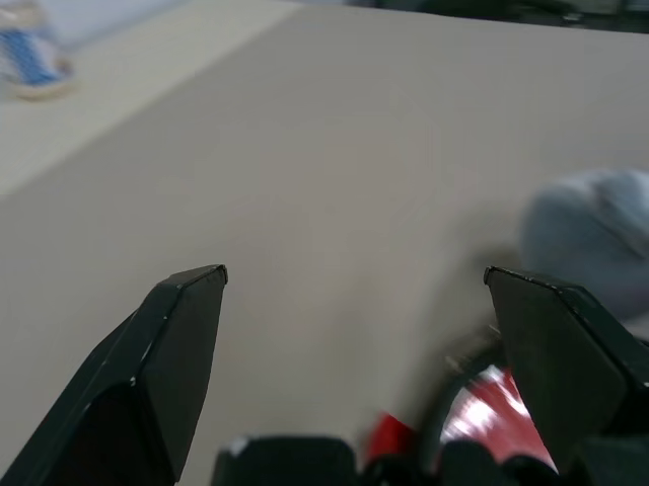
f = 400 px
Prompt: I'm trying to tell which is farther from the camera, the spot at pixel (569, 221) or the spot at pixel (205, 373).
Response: spot at pixel (569, 221)

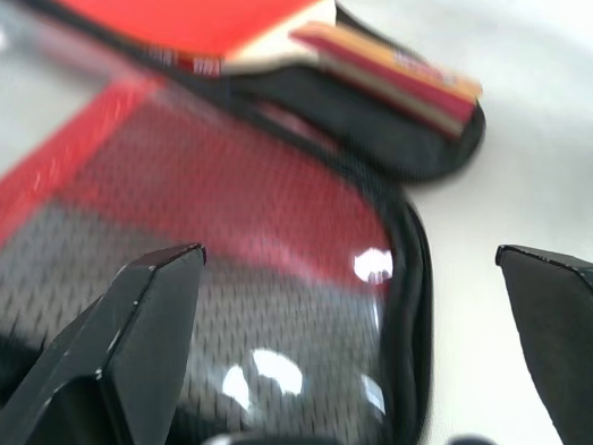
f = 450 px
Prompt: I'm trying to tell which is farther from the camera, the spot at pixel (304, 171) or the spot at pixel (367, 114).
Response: spot at pixel (367, 114)

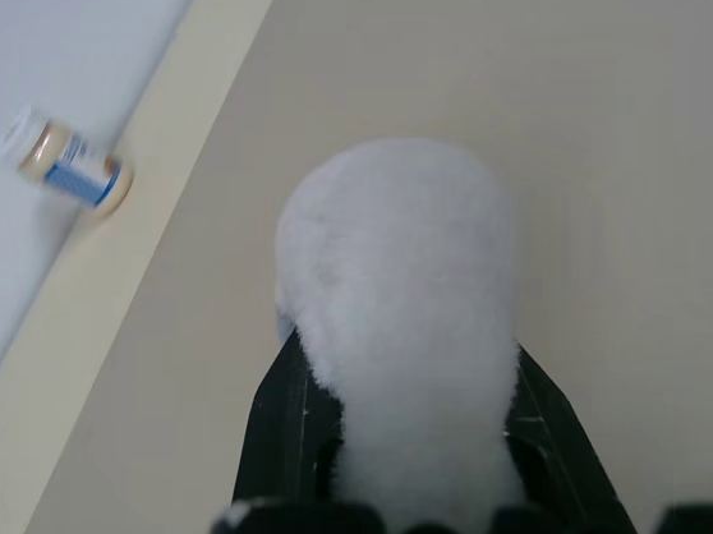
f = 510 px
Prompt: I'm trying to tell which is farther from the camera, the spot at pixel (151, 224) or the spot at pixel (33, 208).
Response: spot at pixel (33, 208)

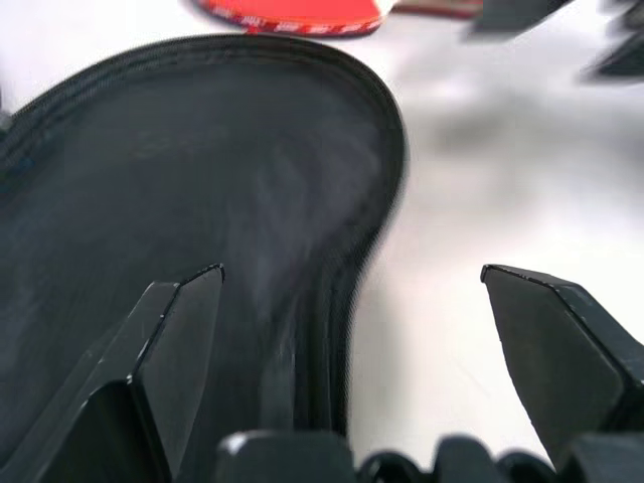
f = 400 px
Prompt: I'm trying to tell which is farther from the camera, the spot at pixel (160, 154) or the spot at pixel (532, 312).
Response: spot at pixel (160, 154)

